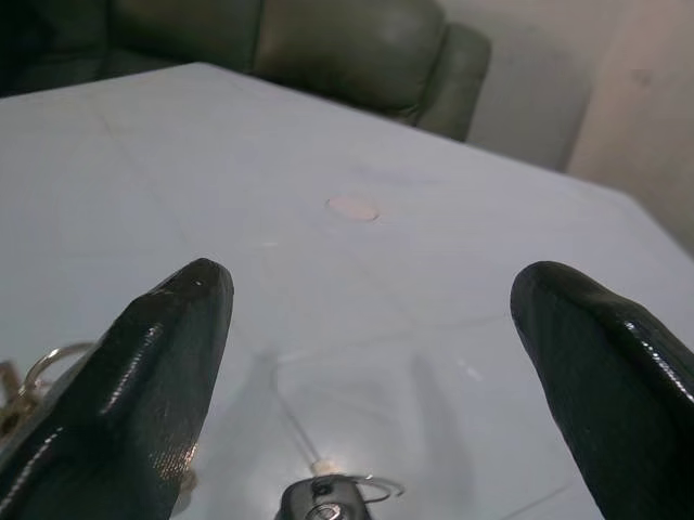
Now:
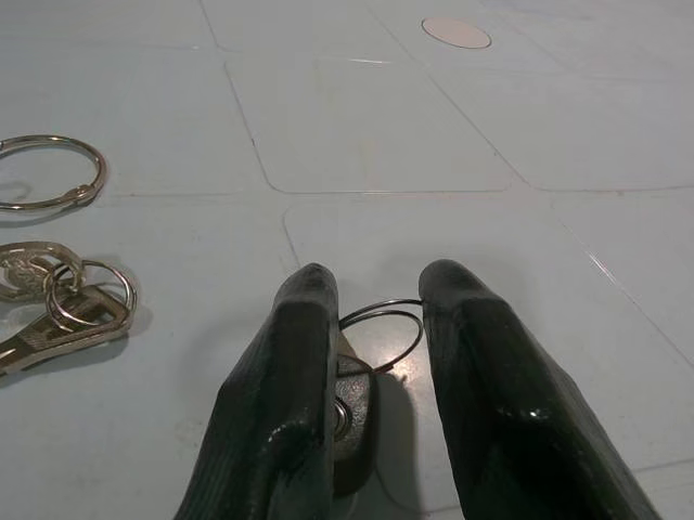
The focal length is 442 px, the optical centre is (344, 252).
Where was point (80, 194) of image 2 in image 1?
hidden
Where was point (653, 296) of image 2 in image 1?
[512, 389]
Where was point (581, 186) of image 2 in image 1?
[457, 318]
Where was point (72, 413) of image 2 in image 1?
out of view
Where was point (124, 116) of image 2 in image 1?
hidden
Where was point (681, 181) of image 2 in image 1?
hidden
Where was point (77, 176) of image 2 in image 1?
hidden
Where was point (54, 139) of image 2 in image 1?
hidden
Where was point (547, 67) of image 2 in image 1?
[418, 227]
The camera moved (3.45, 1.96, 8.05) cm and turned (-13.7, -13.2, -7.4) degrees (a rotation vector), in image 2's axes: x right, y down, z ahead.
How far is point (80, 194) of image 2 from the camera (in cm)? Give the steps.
In image 1: hidden, so can't triangulate
Estimated depth: about 14.2 cm
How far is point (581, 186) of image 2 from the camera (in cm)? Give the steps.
In image 1: (457, 318)
Lens distortion: small
Without the rotation = (457, 318) rotated by (13.7, 13.2, 7.4) degrees = (569, 235)
Disparity in y = 235 - 186 = 49 px
Pixels from centre = 235 - 252 = -17 px
Depth = (focal length * move down - pixels from centre * move ahead) / disparity = (442 * 1.96 - (-17) * 8.05) / 49 = (866.32 - (-136.85)) / 49 = 1003.17 / 49 = 20.5 cm
